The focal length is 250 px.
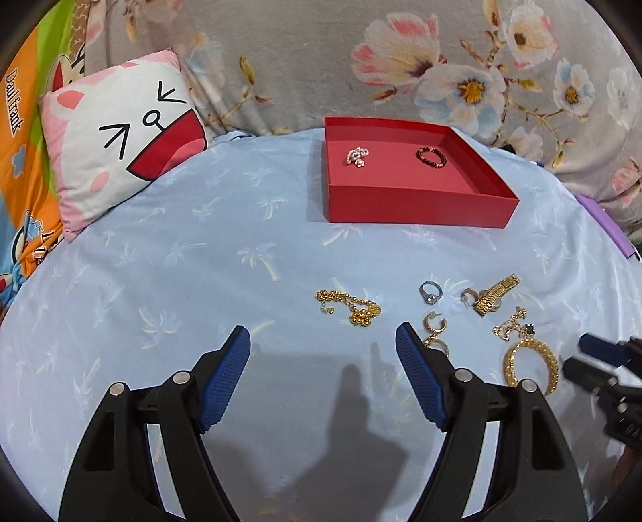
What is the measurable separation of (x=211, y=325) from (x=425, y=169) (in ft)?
1.204

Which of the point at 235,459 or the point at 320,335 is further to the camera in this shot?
the point at 320,335

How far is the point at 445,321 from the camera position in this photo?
168 mm

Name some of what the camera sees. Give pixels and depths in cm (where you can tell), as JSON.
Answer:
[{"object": "cartoon-face pillow", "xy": [120, 133]}, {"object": "pale pearl-like strand", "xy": [357, 155]}, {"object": "dark beaded bracelet", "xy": [430, 155]}, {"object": "gold bead bracelet", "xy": [353, 307]}, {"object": "silver ring", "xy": [430, 292]}, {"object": "floral blanket", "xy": [321, 60], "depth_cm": 37.1}]

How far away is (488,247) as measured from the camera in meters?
0.237

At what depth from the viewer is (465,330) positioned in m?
0.165

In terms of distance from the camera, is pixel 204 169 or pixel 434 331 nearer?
pixel 434 331

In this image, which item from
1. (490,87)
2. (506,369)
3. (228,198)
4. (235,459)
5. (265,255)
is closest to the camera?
(235,459)

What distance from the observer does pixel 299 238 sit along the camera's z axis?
0.245 metres

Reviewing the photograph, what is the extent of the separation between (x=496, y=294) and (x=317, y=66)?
49.5cm

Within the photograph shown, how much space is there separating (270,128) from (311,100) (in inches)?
4.62

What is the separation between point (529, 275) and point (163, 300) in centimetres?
37.5

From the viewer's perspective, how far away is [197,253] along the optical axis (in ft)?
0.751

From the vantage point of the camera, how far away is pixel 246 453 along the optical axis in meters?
0.106

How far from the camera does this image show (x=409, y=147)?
40.4cm

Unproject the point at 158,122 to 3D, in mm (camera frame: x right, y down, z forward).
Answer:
(-298, -252, 326)

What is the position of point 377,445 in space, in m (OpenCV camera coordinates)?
(0.032, 0.107, 0.110)

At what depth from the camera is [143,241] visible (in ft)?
0.801
